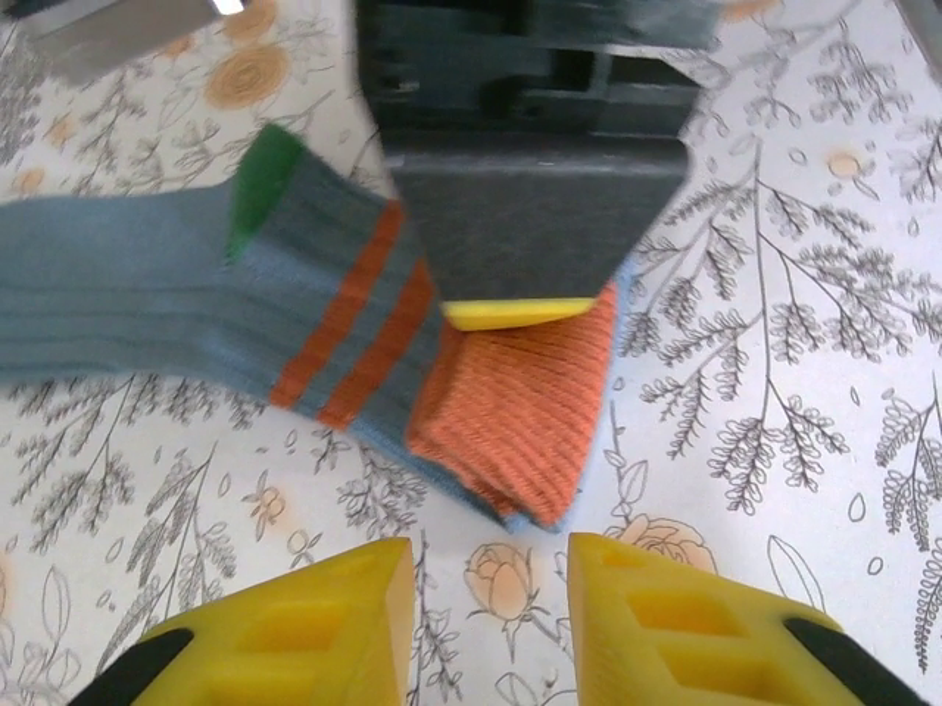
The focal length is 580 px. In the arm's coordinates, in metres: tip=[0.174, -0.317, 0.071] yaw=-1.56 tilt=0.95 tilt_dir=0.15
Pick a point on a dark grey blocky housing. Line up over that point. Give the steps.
Dark grey blocky housing: at (536, 193)
Spot straight below the gripper: (530, 593)
Error right in the image ~ 0.014 m
Error up in the image ~ 0.061 m
Image right, in the arm's axes = (cos(yaw), sin(yaw)) = (cos(-1.56), sin(-1.56)) = (0.011, -1.000)
Image up, in the arm's axes = (-sin(yaw), cos(yaw)) = (1.000, 0.011)
Move = error right * image right + error up * image up = 0.014 * (0.011, -1.000) + 0.061 * (1.000, 0.011) = (0.061, -0.013) m
New position = tip + move = (0.174, -0.317) + (0.061, -0.013) = (0.235, -0.330) m
Distance to move = sqrt(0.061**2 + (-0.013)**2) = 0.062 m
Lined up before moving (within 0.02 m)? 0.062 >= 0.02, so no
